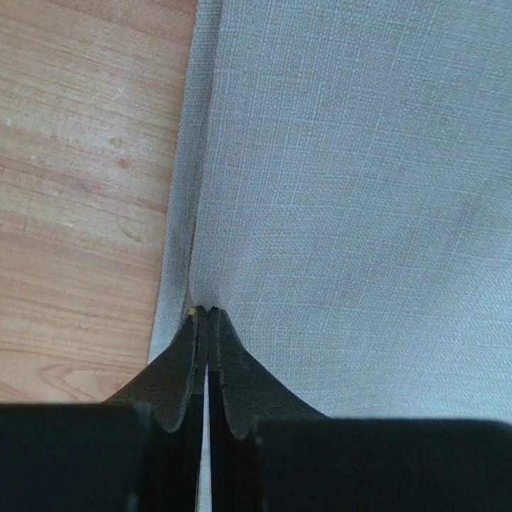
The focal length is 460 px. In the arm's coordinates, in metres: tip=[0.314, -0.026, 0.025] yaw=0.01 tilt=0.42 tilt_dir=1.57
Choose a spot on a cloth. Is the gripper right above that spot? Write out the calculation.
Cloth: at (411, 193)
Spot straight below the gripper: (208, 297)
Gap right in the image ≈ 0.062 m
Gap up in the image ≈ 0.038 m
Image right, in the arm's axes = (cos(yaw), sin(yaw)) = (cos(0.01), sin(0.01)) = (1.000, 0.010)
Image up, in the arm's axes = (-sin(yaw), cos(yaw)) = (-0.010, 1.000)
Move = gap right · image right + gap up · image up = 0.062 · (1.000, 0.010) + 0.038 · (-0.010, 1.000) = (0.062, 0.039) m
Target = tip + move = (0.314, -0.026) + (0.062, 0.039) = (0.376, 0.013) m
Length of the move = √(0.062² + 0.039²) = 0.073 m
Lined up (within 0.02 m)? 0.073 ≥ 0.02, so no
